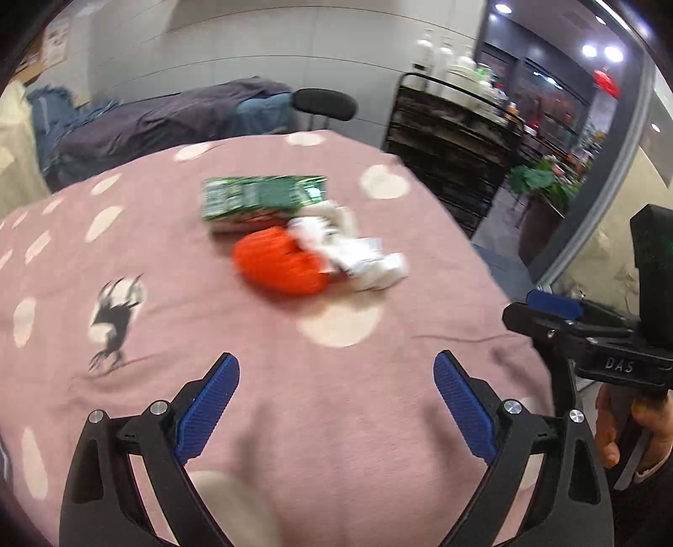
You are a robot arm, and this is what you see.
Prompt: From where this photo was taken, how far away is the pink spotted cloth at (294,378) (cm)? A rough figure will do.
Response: 16

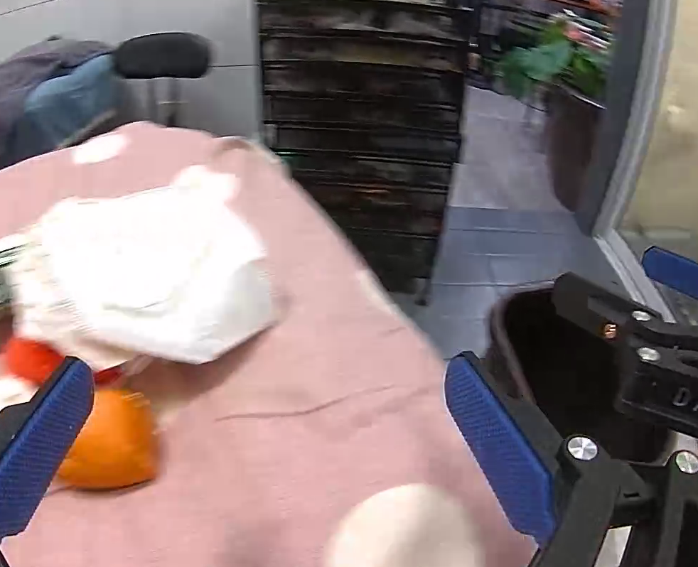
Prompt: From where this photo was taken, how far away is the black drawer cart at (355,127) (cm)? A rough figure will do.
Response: 98

